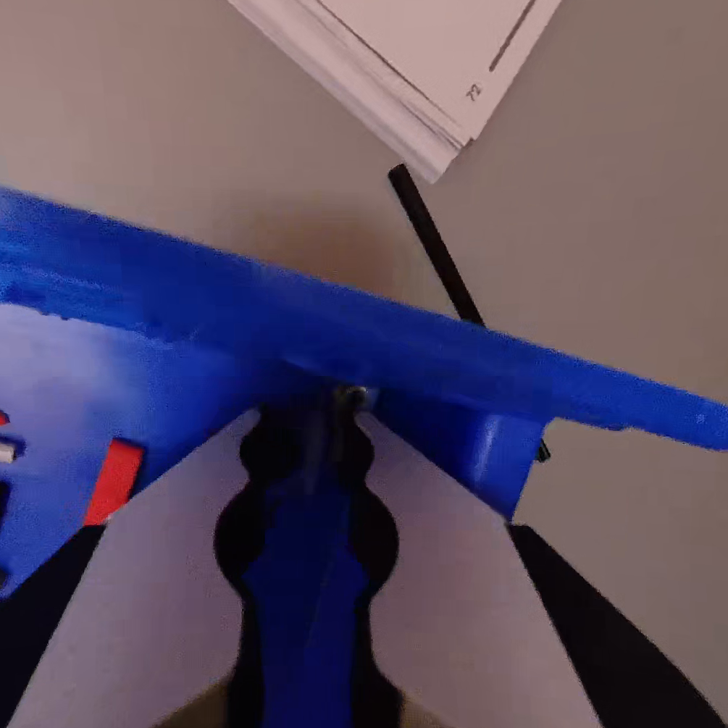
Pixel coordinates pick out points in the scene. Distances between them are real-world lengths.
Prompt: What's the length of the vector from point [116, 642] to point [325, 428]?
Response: Around 0.095m.

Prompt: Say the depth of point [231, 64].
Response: Around 0.144m.

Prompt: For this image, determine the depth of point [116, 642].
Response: Around 0.067m.

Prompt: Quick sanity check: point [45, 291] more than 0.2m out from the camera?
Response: No.

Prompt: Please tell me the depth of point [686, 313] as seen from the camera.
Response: Around 0.197m.

